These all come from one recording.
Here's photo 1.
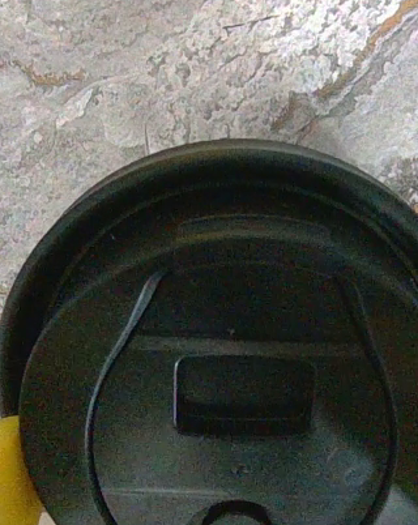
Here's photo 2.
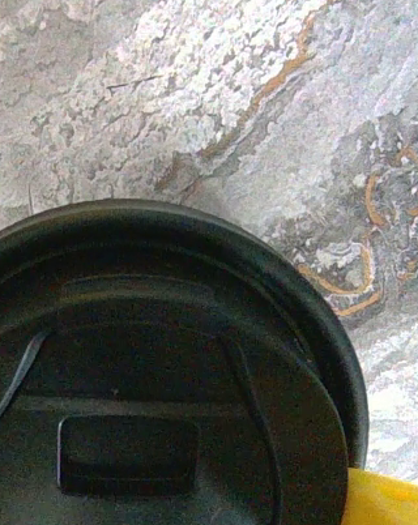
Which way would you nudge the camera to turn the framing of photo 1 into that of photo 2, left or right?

Right

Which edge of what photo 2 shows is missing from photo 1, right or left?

Right

